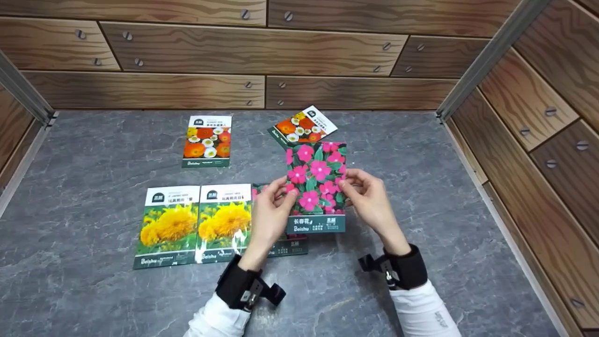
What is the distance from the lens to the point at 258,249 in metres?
0.406

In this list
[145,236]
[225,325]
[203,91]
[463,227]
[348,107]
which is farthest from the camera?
[348,107]

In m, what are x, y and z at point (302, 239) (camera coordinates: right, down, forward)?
(0.026, 0.166, 0.547)

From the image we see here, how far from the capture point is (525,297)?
532 mm

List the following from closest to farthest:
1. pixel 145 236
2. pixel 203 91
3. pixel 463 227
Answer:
pixel 145 236 < pixel 463 227 < pixel 203 91

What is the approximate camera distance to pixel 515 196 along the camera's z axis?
643 mm

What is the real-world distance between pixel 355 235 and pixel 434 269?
0.178 meters

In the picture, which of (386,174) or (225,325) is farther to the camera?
(386,174)

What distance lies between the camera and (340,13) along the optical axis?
567mm

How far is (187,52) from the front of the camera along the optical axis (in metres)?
0.610

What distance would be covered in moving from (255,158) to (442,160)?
20.59 inches

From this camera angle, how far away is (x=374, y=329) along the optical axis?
47.1 centimetres

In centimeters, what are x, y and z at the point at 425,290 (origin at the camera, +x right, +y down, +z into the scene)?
(21.9, 20.6, 41.2)

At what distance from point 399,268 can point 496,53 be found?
2.090 feet

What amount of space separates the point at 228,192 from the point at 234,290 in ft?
0.824

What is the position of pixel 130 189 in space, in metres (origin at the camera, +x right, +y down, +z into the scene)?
(-0.363, 0.059, 0.579)

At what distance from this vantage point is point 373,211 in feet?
1.421

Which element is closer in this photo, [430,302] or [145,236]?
[430,302]

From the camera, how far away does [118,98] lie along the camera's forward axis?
0.702 meters

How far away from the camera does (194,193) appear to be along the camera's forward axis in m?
0.580

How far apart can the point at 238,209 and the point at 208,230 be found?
0.076 m

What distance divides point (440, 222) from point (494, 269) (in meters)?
0.137

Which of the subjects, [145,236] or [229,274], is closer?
[229,274]
